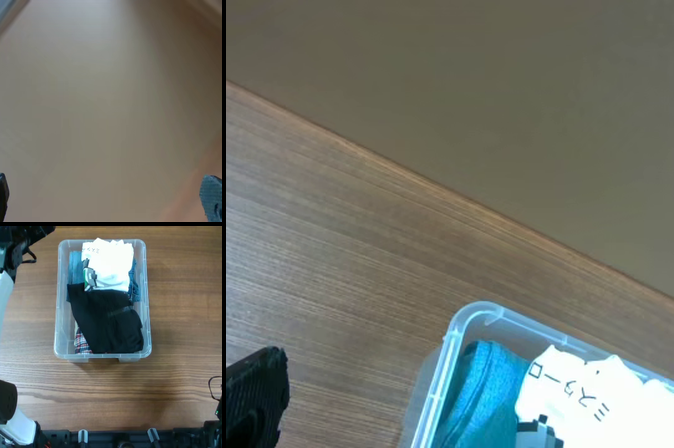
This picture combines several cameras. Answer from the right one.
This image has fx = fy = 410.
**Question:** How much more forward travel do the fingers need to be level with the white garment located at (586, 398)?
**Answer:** 0.134 m.

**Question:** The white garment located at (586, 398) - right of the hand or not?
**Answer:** Yes.

